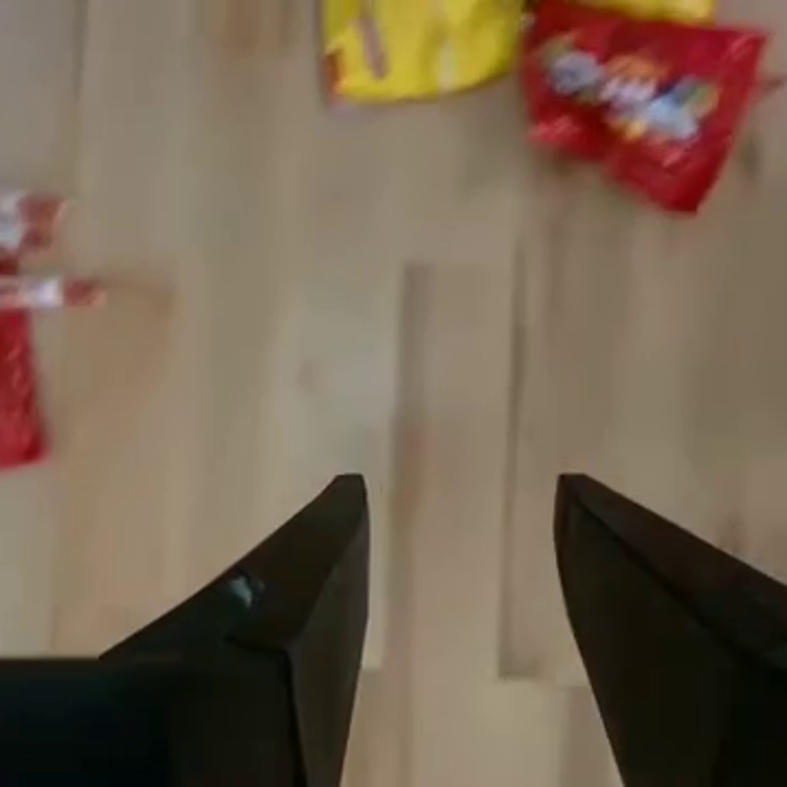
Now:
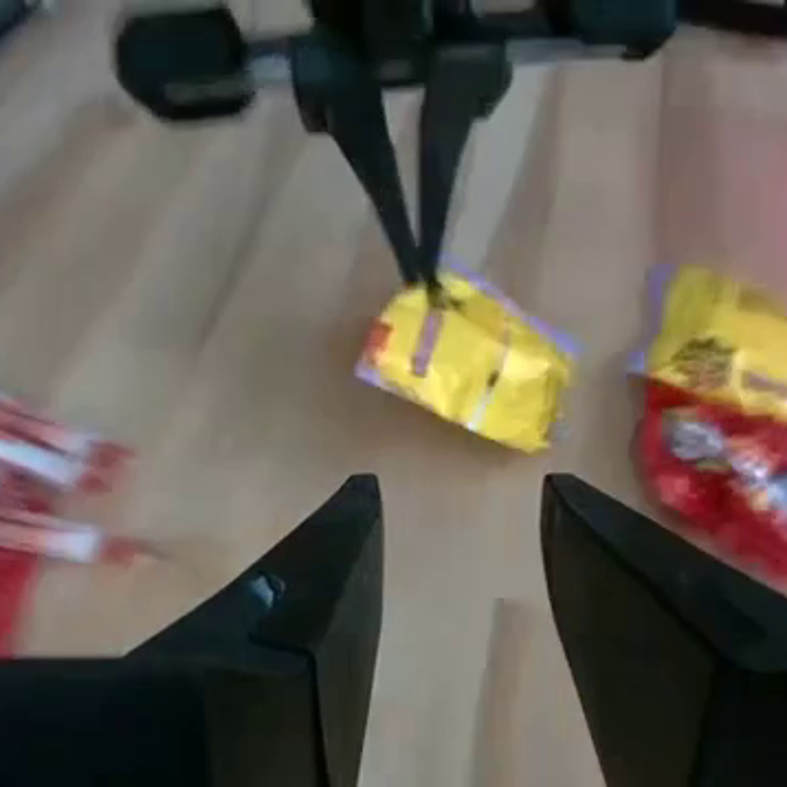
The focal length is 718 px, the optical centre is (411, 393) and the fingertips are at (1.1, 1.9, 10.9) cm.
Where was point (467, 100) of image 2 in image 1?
out of view
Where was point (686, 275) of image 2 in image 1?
out of view
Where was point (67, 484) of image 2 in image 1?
[16, 243]
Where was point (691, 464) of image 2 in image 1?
[571, 100]
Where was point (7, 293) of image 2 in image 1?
out of view
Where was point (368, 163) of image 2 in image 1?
out of view
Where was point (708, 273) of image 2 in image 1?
out of view
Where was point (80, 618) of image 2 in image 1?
[74, 350]
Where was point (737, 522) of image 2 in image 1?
[613, 153]
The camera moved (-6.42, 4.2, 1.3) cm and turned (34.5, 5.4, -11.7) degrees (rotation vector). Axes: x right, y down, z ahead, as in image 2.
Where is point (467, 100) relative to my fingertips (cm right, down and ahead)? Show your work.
Same point in image 1: out of view, so can't triangulate
Depth ≈ 24.2 cm
Right of the camera = (x − centre x) × depth ÷ focal length = (467 − 411) × 24.2 ÷ 718 = 1.9 cm
Down from the camera = (y − centre y) × depth ÷ focal length = (100 − 393) × 24.2 ÷ 718 = -9.9 cm
Offset = (right, down, depth) − fingertips = (1.9, -9.9, 24.2) − (1.1, 1.9, 10.9) = (0.8, -11.8, 13.3) cm
Is that point where the fingertips would close? no
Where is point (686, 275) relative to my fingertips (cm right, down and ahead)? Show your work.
Same point in image 1: out of view, so can't triangulate
Depth ≈ 31.7 cm
Right of the camera = (x − centre x) × depth ÷ focal length = (686 − 411) × 31.7 ÷ 718 = 12.1 cm
Down from the camera = (y − centre y) × depth ÷ focal length = (275 − 393) × 31.7 ÷ 718 = -5.2 cm
Offset = (right, down, depth) − fingertips = (12.1, -5.2, 31.7) − (1.1, 1.9, 10.9) = (11.0, -7.1, 20.8) cm
Is that point where the fingertips would close? no
